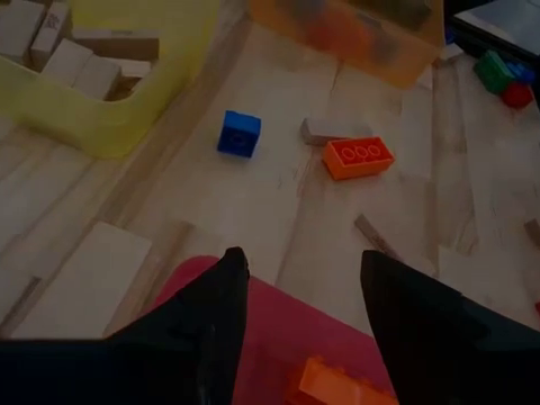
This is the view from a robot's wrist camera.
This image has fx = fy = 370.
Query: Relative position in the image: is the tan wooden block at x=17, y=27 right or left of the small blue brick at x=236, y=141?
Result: Left.
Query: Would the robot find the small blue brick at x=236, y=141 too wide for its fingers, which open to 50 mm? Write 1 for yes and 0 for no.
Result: 0
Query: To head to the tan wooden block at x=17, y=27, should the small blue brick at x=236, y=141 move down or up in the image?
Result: Up.
